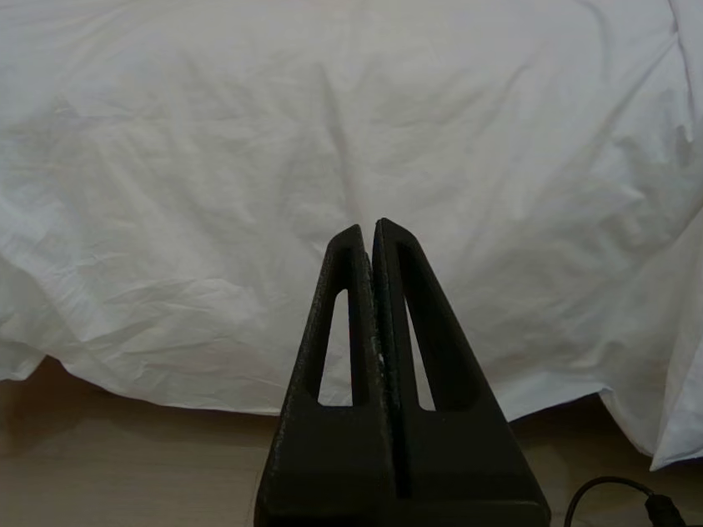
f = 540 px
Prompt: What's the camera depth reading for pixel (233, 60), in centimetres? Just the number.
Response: 52.0

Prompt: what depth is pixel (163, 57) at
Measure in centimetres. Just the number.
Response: 52.7

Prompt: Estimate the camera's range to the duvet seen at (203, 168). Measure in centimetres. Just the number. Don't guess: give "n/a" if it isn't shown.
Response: 52.5

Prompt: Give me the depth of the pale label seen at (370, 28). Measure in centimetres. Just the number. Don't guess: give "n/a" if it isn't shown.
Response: n/a

